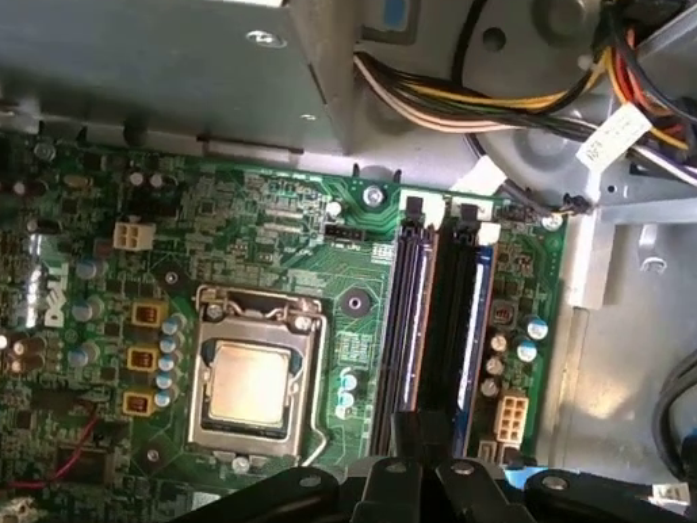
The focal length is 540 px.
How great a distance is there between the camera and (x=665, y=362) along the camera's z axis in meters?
0.229

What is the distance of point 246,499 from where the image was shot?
0.098 meters

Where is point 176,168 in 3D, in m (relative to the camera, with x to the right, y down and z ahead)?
(-0.068, -0.037, 0.217)

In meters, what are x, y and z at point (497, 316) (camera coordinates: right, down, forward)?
(0.058, 0.022, 0.207)

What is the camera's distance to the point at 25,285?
8.79 inches

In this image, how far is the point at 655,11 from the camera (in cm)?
14.8

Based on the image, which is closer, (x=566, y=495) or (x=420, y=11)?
(x=566, y=495)

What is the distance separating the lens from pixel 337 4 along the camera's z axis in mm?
127

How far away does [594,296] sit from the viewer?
217mm

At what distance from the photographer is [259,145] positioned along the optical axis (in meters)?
0.220

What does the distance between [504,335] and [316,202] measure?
0.301 feet

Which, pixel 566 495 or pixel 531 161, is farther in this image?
pixel 531 161

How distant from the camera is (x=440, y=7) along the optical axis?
21.7 centimetres

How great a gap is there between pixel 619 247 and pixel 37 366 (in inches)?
9.84

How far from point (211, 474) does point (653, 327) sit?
201 millimetres

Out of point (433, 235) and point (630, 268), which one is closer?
point (433, 235)

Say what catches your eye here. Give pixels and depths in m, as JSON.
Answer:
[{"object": "processor socket", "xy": [251, 382], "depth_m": 0.215}]

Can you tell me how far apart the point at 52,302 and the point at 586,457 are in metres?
0.239
